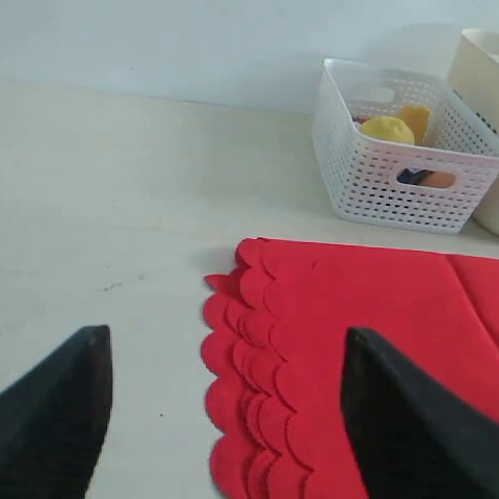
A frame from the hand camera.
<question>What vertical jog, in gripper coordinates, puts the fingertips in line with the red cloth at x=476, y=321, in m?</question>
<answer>down by 0.133 meters</answer>
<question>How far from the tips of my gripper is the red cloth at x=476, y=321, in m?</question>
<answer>0.332 meters</answer>
